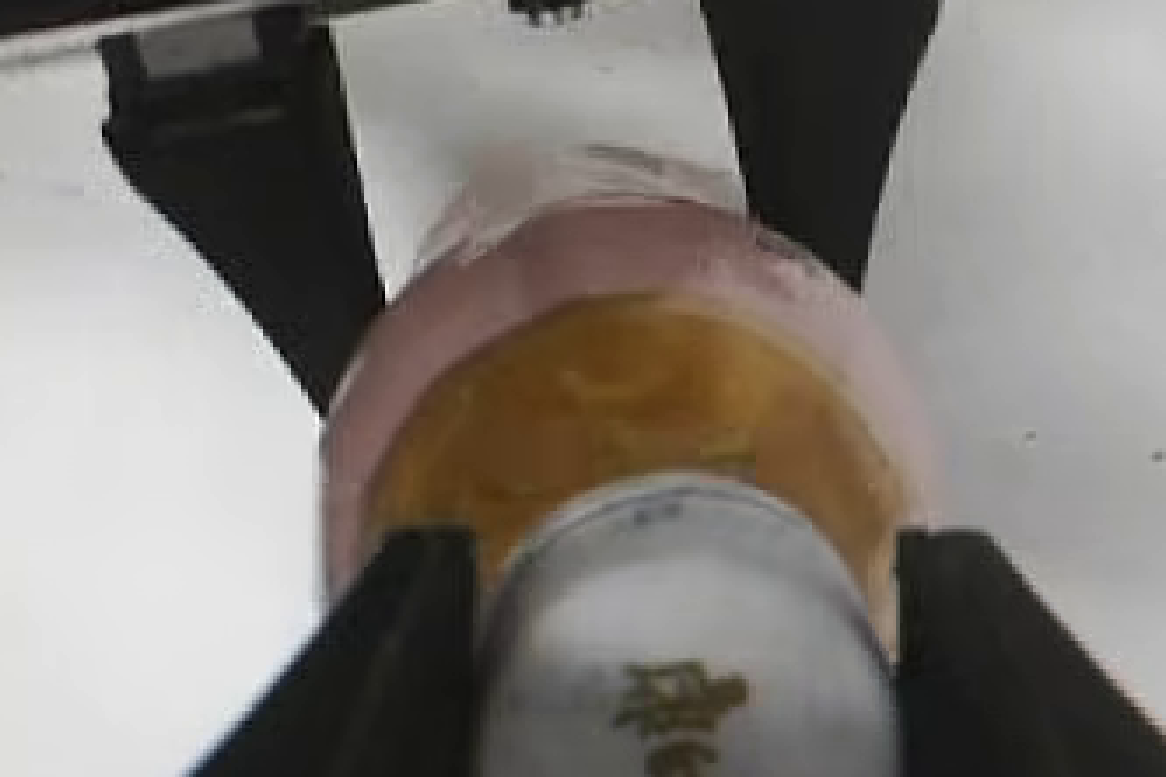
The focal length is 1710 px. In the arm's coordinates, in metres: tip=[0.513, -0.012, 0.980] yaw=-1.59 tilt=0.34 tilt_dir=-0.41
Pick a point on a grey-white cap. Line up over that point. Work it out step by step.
Grey-white cap: pixel (688, 754)
Spot straight below the gripper: (693, 666)
Offset right in the picture ≈ -0.003 m
Offset up in the picture ≈ 0.000 m
Picture right, in the arm's axes = (cos(yaw), sin(yaw)) = (cos(-1.59), sin(-1.59)) = (-0.019, -1.000)
Picture up, in the arm's axes = (-sin(yaw), cos(yaw)) = (1.000, -0.019)
Move = offset right × picture right + offset up × picture up = -0.003 × (-0.019, -1.000) + 0.000 × (1.000, -0.019) = (0.000, 0.003) m
Goal = tip + move = (0.513, -0.012) + (0.000, 0.003) = (0.513, -0.009) m
Distance to move = √(0.000² + 0.003²) = 0.003 m
Lined up already (within 0.02 m)? 0.003 < 0.02, so yes
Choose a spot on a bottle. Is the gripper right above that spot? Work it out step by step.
Bottle: pixel (625, 386)
Spot straight below the gripper: (693, 666)
Offset right in the picture ≈ -0.002 m
Offset up in the picture ≈ 0.016 m
Picture right, in the arm's axes = (cos(yaw), sin(yaw)) = (cos(-1.59), sin(-1.59)) = (-0.019, -1.000)
Picture up, in the arm's axes = (-sin(yaw), cos(yaw)) = (1.000, -0.019)
Move = offset right × picture right + offset up × picture up = -0.002 × (-0.019, -1.000) + 0.016 × (1.000, -0.019) = (0.016, 0.002) m
Goal = tip + move = (0.513, -0.012) + (0.016, 0.002) = (0.529, -0.010) m
Distance to move = √(0.016² + 0.002²) = 0.016 m
Lined up (within 0.02 m)? 0.016 < 0.02, so yes
